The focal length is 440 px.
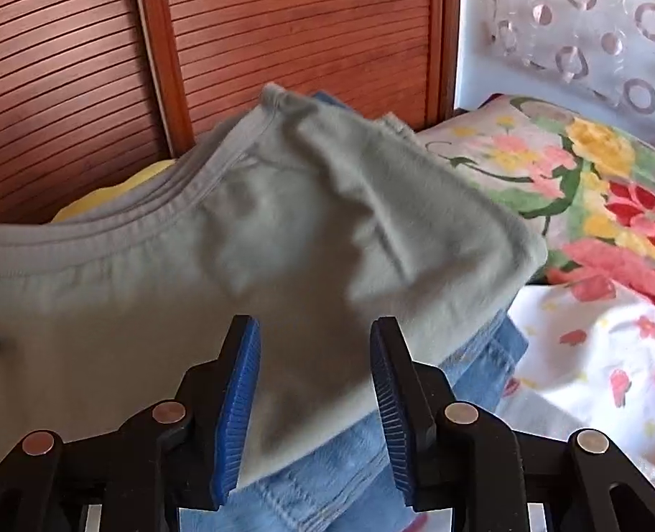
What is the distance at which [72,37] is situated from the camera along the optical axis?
22.48 inches

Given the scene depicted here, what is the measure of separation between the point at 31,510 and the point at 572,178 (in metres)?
0.985

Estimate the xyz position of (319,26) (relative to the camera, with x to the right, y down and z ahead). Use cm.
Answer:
(-1.3, -49.9, 84.2)

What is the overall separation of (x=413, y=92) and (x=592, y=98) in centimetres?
106.1

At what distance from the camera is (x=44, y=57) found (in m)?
0.558

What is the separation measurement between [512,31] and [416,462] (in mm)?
2170

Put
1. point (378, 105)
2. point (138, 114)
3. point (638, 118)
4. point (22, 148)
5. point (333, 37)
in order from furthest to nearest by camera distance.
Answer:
point (638, 118), point (378, 105), point (333, 37), point (138, 114), point (22, 148)

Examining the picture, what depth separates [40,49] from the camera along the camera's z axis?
1.790 feet

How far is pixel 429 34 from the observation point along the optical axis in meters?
1.060

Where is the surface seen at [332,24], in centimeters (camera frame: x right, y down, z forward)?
(1.3, -51.2, 85.9)

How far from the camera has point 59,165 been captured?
26.58 inches

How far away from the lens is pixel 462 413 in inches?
3.10

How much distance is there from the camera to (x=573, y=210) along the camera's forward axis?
0.754 metres

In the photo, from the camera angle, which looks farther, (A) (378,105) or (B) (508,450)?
(A) (378,105)

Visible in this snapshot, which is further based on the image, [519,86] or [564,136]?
[519,86]

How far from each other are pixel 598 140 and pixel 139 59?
1.053 metres

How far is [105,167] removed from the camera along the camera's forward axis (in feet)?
2.429

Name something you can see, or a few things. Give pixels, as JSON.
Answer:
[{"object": "jeans", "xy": [318, 490]}, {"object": "pants", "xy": [210, 260]}]
